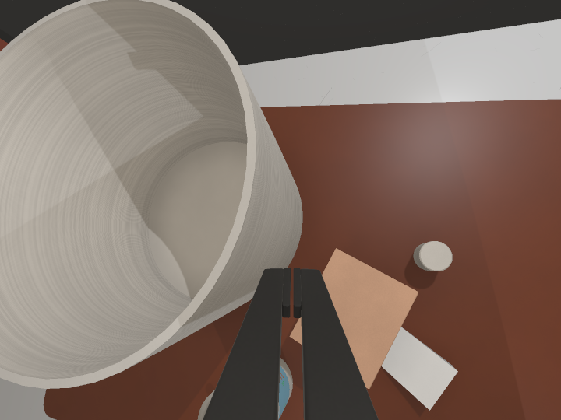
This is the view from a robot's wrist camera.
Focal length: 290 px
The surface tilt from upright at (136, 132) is 4 deg.
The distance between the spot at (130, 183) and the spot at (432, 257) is 31.3 cm.
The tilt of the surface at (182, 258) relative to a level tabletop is 0 deg.
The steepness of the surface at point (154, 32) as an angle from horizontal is 88 deg.
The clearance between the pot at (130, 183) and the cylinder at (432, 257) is 10.9 cm.
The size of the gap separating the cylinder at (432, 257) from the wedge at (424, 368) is 5.7 cm.
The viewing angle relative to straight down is 17 deg.
